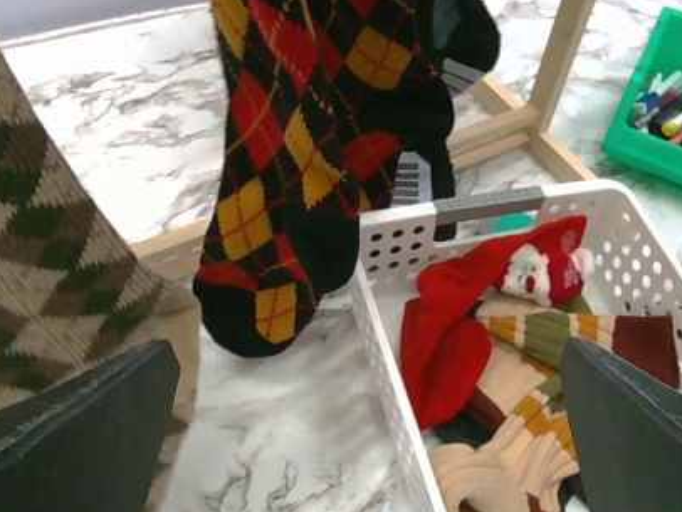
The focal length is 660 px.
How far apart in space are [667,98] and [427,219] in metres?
0.35

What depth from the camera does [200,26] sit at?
2.266 feet

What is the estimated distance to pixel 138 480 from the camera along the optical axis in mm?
129

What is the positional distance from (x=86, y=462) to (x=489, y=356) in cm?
33.0

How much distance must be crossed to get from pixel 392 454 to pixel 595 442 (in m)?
0.31

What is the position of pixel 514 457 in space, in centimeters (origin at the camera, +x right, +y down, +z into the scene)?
(10.1, 11.7, 37.1)

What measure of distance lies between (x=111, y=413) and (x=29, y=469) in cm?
2.6

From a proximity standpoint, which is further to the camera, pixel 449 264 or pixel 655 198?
pixel 655 198

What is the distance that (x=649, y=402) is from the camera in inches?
3.84

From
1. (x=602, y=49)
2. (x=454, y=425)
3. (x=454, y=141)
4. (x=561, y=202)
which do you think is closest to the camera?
(x=454, y=425)

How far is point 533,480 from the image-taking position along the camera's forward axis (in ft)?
1.15

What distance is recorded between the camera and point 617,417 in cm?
10.8

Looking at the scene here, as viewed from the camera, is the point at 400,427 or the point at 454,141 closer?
the point at 400,427

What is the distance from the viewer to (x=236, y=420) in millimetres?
424

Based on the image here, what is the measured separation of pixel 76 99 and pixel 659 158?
51.6 cm

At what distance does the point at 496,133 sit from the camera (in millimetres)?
560

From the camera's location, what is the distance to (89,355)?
9.75 inches

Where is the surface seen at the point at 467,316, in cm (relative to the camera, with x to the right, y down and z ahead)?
(8.8, 4.2, 44.9)

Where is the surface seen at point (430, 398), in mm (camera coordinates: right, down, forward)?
(57, 89, 407)

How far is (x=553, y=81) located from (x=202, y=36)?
1.162ft

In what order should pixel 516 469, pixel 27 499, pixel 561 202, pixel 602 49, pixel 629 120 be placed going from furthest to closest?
pixel 602 49 → pixel 629 120 → pixel 561 202 → pixel 516 469 → pixel 27 499

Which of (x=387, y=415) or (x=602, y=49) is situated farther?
(x=602, y=49)

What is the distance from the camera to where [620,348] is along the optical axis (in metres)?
0.43
